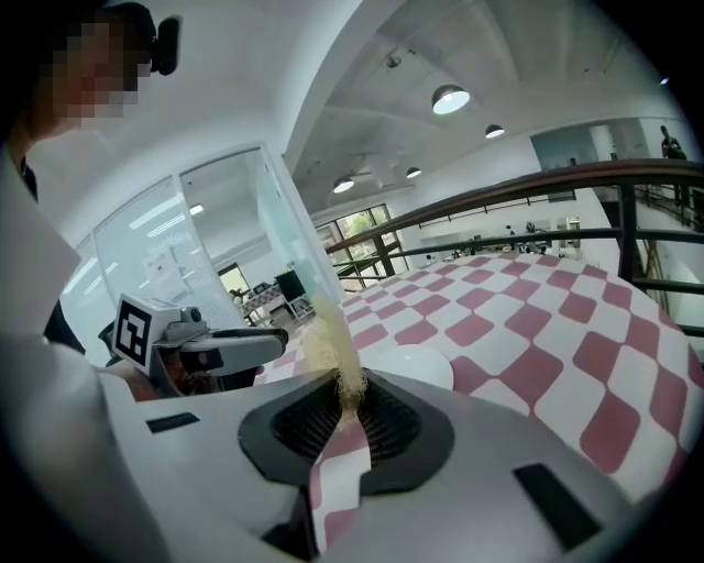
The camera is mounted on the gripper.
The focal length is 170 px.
1. Would you say point (x=307, y=291) sits under 3 m away from the camera? Reply YES or NO.
YES
2. Distance, point (x=394, y=133) to point (x=275, y=271)? (Unit: meters)
5.07
3. What's the depth of point (x=394, y=133) in this frame? (Unit: meters)
3.66
4. the camera and point (x=396, y=208) more than 3 m apart? Reply YES or NO.
YES
5. What's the z-distance of point (x=383, y=203) from the camera? (Unit: meters)
6.35
6. How long would a straight line from point (x=216, y=253) to point (x=383, y=203) be? (Unit: meters)
6.03
